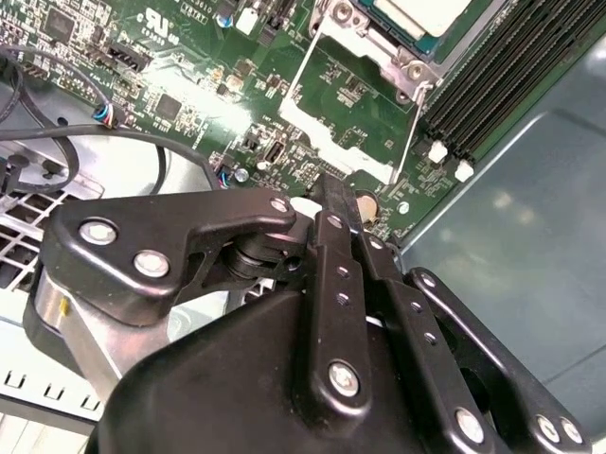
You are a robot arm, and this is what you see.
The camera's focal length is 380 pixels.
<question>whats closer to the camera pixel (418, 350) or pixel (272, 131)</question>
<answer>Pixel (418, 350)</answer>
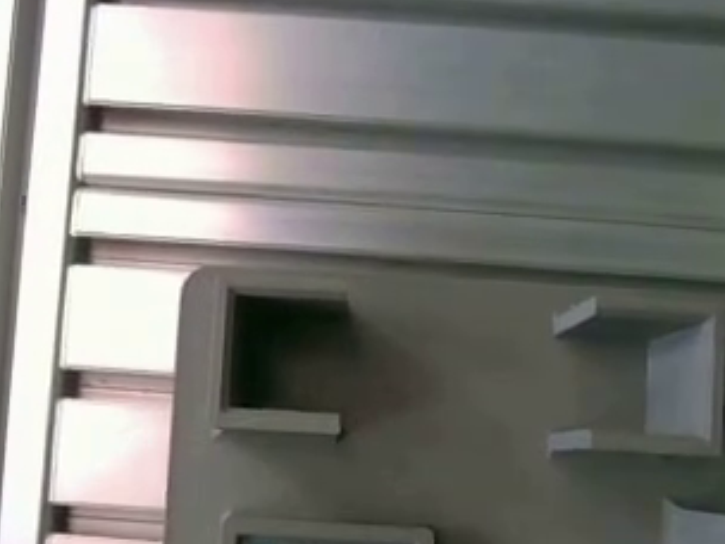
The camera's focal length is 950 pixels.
<question>whats closer to the camera pixel (716, 399) or pixel (8, 239)</question>
<answer>Pixel (716, 399)</answer>
